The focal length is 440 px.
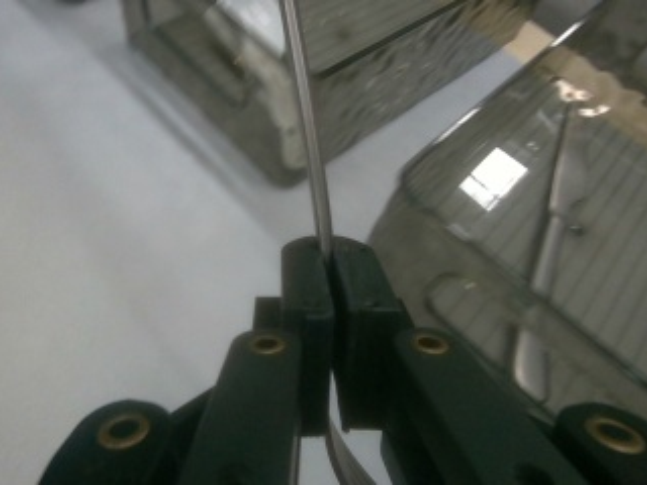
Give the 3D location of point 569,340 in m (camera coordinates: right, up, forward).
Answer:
(0.078, -0.031, 0.147)

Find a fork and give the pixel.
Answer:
(306, 122)

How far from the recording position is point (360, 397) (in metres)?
0.079

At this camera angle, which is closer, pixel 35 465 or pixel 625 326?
pixel 35 465

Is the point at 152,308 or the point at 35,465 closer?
the point at 35,465

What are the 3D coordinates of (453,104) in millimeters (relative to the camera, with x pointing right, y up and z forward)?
(86, 93, 302)

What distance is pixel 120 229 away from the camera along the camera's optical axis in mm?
204

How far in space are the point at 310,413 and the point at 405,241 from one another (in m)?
0.102

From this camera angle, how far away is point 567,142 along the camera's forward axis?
0.306 metres

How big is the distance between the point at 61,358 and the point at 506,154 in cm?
27.1

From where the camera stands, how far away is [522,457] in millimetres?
51

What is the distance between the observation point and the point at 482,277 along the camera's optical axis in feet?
0.506

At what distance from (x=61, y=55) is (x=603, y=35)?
0.352 meters

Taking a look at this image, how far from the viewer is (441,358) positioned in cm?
6.8

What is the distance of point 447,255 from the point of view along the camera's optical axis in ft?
0.518

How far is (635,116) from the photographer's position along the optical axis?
32.6cm

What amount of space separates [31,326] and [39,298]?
13 mm

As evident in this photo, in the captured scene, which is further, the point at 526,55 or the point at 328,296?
the point at 526,55
